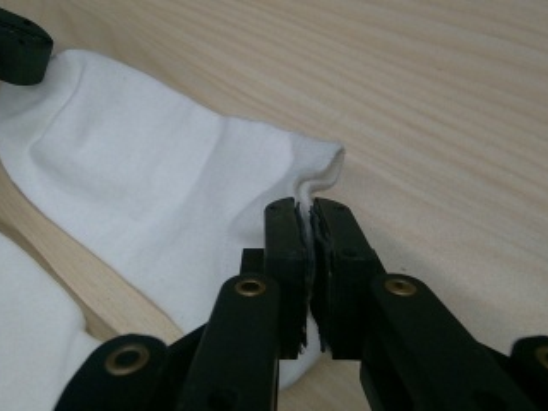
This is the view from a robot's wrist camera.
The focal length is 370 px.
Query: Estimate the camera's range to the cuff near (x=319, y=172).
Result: Looks like 5.0in.
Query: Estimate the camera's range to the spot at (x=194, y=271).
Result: Looks like 5.5in.
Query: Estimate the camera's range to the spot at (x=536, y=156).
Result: Looks like 5.8in.
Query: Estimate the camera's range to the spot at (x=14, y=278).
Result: Looks like 5.9in.
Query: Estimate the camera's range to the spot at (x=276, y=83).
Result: Looks like 7.1in.
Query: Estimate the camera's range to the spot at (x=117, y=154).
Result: Looks like 6.9in.
